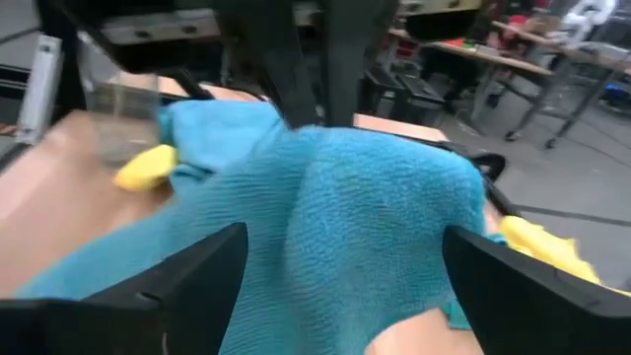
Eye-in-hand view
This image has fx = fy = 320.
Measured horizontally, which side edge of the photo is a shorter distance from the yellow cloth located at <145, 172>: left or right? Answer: left
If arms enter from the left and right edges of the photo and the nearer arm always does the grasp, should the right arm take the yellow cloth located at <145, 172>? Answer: no
